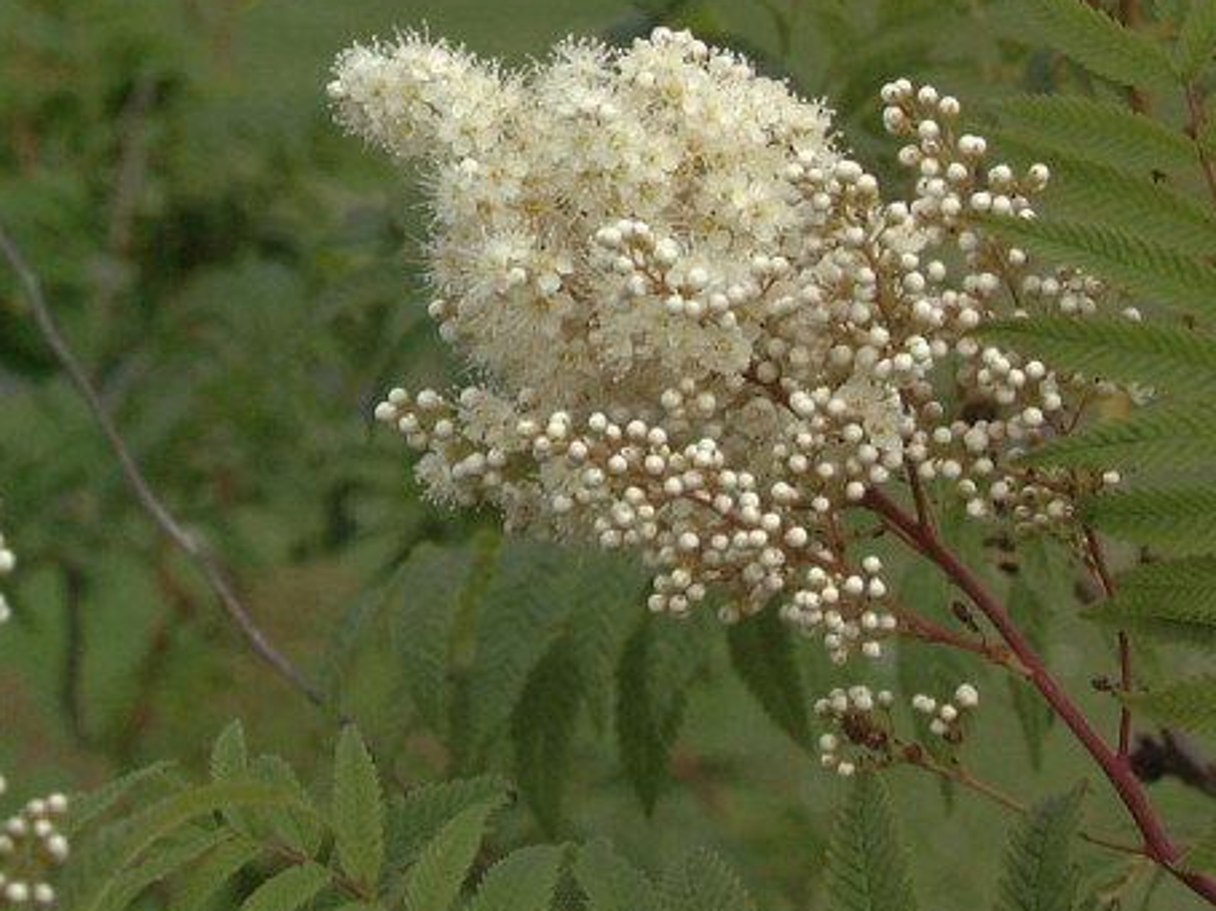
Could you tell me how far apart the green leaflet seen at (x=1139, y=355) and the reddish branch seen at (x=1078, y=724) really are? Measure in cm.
Approx. 7.7 centimetres
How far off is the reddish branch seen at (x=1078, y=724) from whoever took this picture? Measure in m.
Approx. 0.631 metres
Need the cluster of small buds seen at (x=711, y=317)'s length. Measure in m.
Approx. 0.179 metres
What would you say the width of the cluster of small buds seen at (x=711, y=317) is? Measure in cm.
Approx. 10.3 centimetres
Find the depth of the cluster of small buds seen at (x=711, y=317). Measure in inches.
Approx. 24.9 inches
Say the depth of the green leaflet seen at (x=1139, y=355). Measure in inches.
Approx. 24.9 inches
